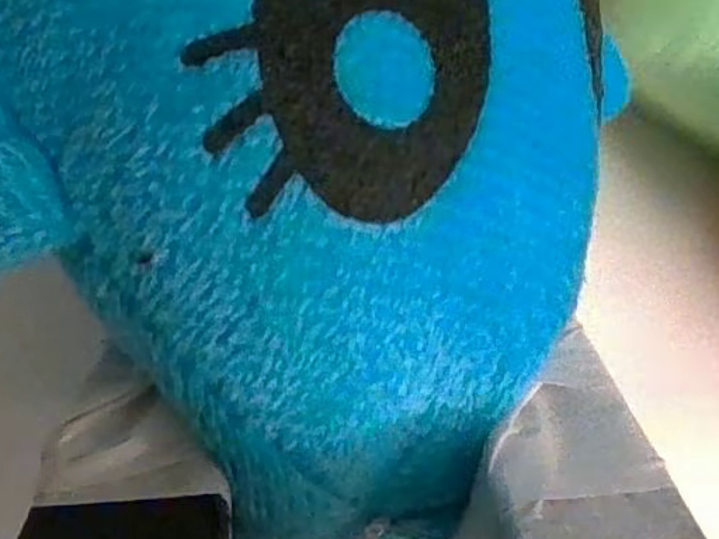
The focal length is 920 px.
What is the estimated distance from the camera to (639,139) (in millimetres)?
252

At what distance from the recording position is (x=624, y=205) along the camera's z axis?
0.239 m

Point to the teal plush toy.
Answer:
(268, 129)

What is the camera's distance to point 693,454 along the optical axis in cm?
21.1

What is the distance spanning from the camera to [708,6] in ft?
0.747
